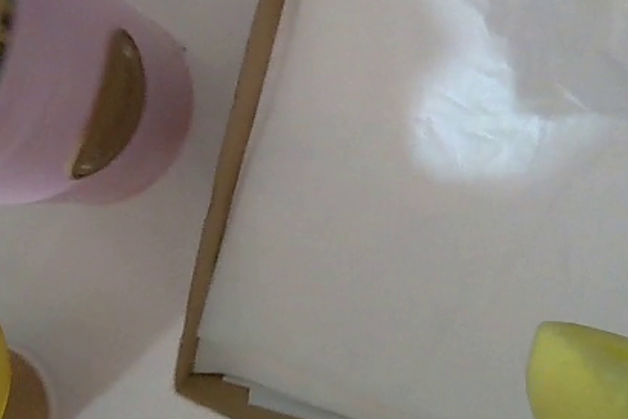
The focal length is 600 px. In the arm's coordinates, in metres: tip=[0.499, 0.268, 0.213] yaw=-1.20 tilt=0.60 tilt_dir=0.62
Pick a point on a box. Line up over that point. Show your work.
Box: at (237, 161)
Going straight down, the gripper lands at: (330, 260)
Offset right in the picture ≈ -0.039 m
Offset up in the picture ≈ 0.042 m
Picture right, in the arm's axes = (cos(yaw), sin(yaw)) = (cos(-1.20), sin(-1.20)) = (0.362, -0.932)
Picture up, in the arm's axes = (-sin(yaw), cos(yaw)) = (0.932, 0.362)
Move = offset right × picture right + offset up × picture up = -0.039 × (0.362, -0.932) + 0.042 × (0.932, 0.362) = (0.025, 0.052) m
Target = tip + move = (0.499, 0.268) + (0.025, 0.052) = (0.524, 0.320) m
Length of the move = √(0.025² + 0.052²) = 0.058 m
Already lined up (within 0.02 m)? 0.058 ≥ 0.02, so no
